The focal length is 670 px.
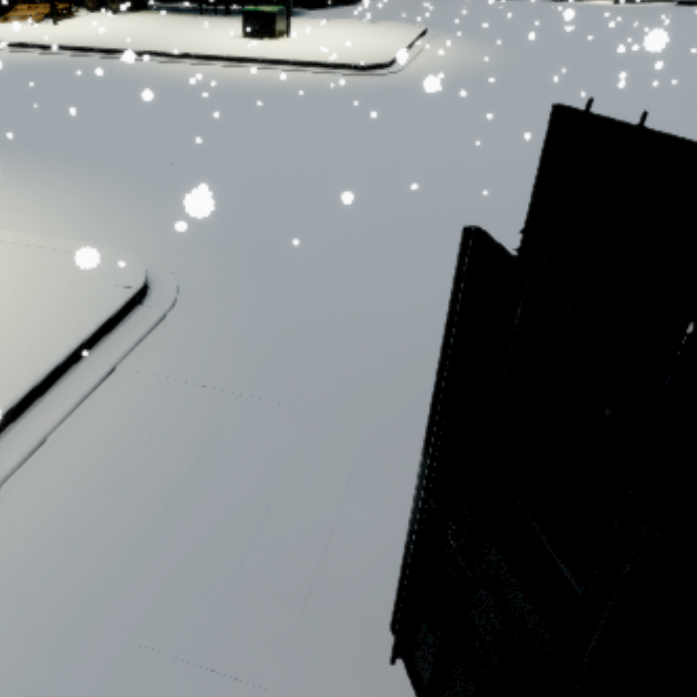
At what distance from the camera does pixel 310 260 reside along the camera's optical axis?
10.0 metres

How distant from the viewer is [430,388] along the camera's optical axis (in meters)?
7.48

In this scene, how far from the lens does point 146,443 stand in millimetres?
6274

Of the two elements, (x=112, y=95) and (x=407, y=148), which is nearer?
(x=407, y=148)

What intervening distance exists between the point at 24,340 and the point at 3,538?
2.73m

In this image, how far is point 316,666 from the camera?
14.9ft

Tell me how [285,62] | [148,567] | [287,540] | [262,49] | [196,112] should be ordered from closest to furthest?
[148,567], [287,540], [196,112], [285,62], [262,49]

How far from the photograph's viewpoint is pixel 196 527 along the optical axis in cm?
546

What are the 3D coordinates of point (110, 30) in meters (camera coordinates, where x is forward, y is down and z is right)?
(27.15, -13.25, -10.02)

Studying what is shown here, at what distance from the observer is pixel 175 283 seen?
8.95 meters

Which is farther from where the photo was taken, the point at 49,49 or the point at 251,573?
the point at 49,49

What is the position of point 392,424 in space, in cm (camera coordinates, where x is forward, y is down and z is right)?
(688, 77, 39)

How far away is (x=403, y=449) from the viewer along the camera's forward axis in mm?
6551

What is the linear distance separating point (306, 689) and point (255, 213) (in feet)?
27.9

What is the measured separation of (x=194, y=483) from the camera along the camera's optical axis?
589cm

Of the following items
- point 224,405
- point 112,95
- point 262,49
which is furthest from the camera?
point 262,49

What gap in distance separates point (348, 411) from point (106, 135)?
11.3 metres

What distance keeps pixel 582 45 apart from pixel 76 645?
2975cm

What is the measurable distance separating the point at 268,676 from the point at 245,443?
2.41 meters

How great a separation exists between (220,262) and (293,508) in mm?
5040

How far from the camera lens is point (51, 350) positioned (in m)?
6.94

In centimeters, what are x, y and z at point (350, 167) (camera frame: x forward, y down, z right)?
(1388, -366, -6)

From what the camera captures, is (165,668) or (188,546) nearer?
(165,668)
